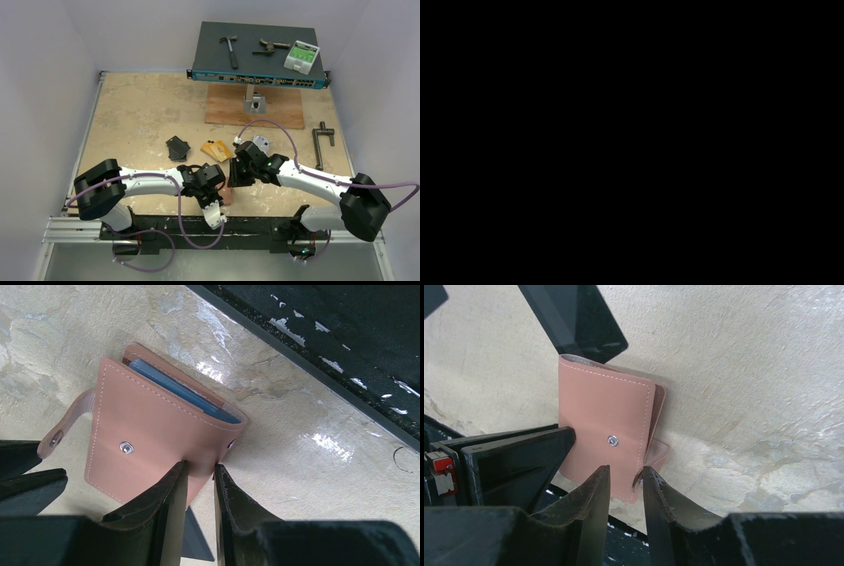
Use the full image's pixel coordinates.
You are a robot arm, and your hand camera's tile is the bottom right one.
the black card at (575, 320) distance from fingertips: 4.3 inches
